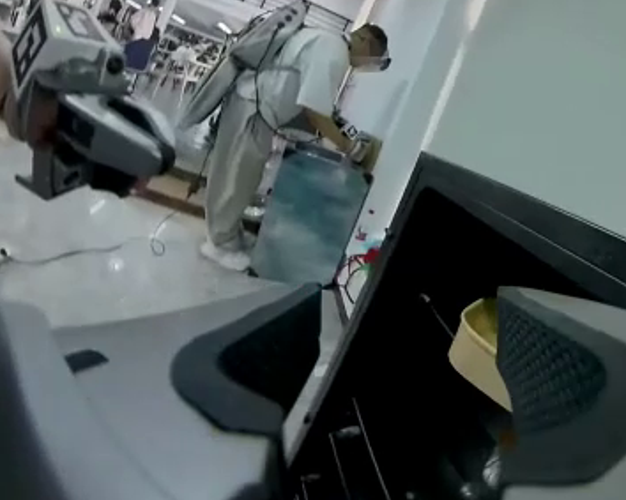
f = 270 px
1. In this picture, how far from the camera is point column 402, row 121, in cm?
Its depth is about 122.9 cm.
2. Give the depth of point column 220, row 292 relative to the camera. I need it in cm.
Roughly 149.9 cm.
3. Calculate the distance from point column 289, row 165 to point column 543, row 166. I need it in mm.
It's about 1154 mm.
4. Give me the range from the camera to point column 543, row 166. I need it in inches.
23.1 in.
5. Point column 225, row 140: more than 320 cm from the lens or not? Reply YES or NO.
NO
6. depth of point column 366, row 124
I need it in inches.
It's 69.1 in away.
